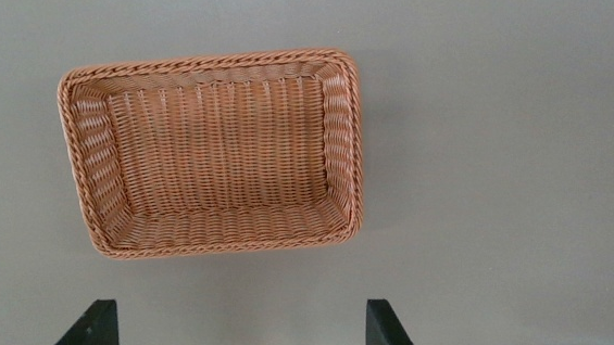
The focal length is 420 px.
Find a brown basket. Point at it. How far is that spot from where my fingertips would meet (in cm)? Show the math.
Where the fingertips would meet: at (243, 309), depth ≈ 16.4 cm
Brown basket: at (202, 155), depth ≈ 55.5 cm
Ahead = object depth - fingertip depth = 55.5 - 16.4 = 39.1 cm
Right of the fingertips ≈ -7.8 cm
Down from the fingertips ≈ -5.5 cm
Total distance = √(ahead² + right² + down²) = √(39.1² + (-7.8)² + (-5.5)²) = 40.2 cm
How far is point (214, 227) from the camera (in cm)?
55.2
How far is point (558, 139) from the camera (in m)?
0.556
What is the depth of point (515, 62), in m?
0.527
